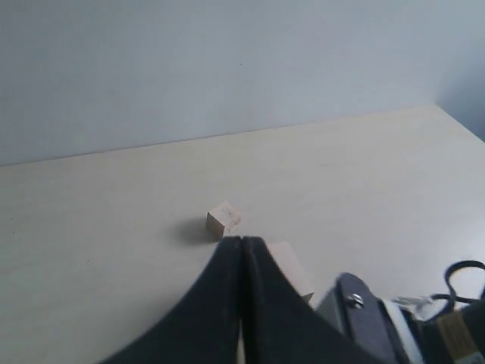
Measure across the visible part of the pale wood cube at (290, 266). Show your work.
Physical span: about 8.4 cm
Opposite edges: (275, 242), (310, 298)
Span in pixels = sqrt((310 - 275)^2 + (298 - 242)^2) = 66 px
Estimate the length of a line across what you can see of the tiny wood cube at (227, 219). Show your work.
Physical span: about 5.9 cm
Opposite edges: (208, 230), (239, 213)
Span in pixels = sqrt((239 - 208)^2 + (230 - 213)^2) = 35 px
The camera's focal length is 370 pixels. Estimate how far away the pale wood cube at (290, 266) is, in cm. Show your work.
Distance = focal length * physical span / span in pixels = 370 * 8.4 / 66 = 47.1 cm
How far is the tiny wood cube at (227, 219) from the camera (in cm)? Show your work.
Distance = focal length * physical span / span in pixels = 370 * 5.9 / 35 = 62.4 cm
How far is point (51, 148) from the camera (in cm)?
65.7
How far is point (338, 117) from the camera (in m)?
0.927
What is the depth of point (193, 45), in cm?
62.7
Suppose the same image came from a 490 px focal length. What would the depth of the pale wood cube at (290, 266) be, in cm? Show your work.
Distance = focal length * physical span / span in pixels = 490 * 8.4 / 66 = 62.4 cm
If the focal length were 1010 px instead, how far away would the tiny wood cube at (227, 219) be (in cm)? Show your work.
Distance = focal length * physical span / span in pixels = 1010 * 5.9 / 35 = 170.3 cm
